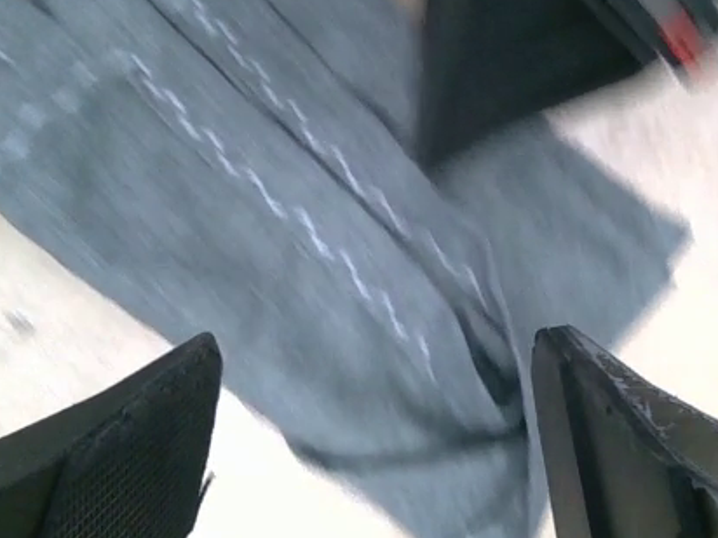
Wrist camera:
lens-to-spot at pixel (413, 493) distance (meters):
0.28
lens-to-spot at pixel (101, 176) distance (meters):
0.27
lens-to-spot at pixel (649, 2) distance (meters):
0.16
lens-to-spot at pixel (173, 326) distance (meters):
0.27
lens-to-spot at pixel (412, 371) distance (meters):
0.29
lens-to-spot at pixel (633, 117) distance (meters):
0.30
